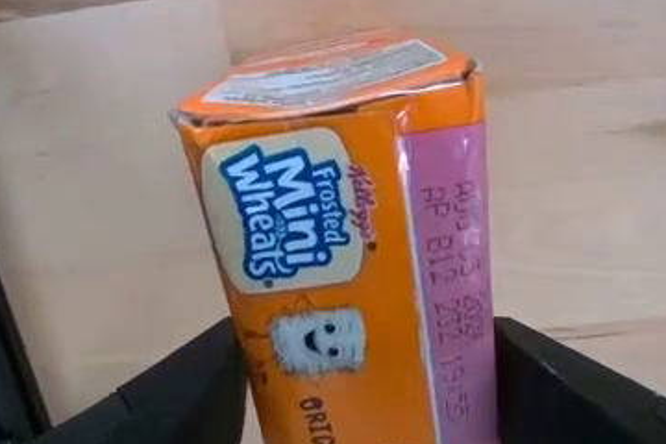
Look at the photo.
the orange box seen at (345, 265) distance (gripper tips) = 3.2 centimeters.
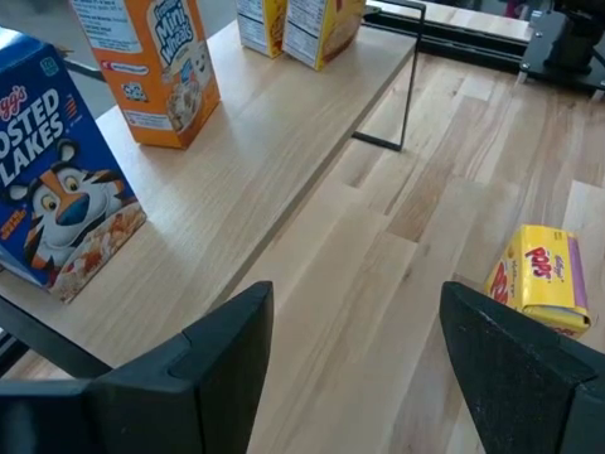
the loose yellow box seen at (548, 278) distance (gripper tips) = 20.2 centimeters.
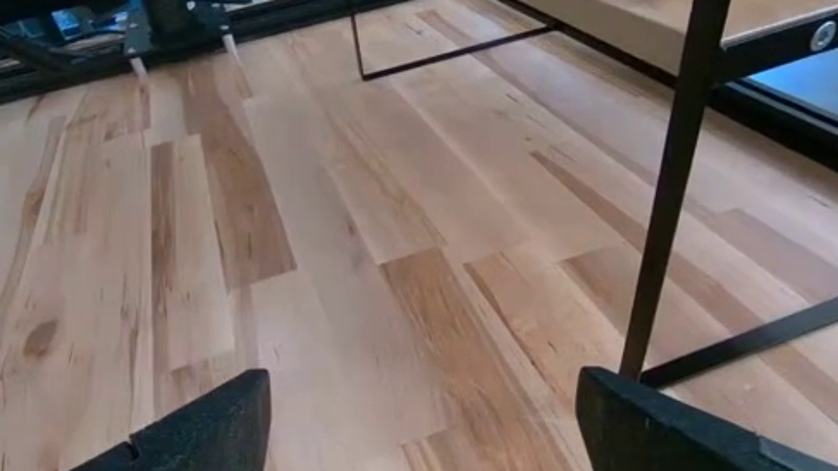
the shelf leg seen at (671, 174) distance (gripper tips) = 11.2 centimeters.
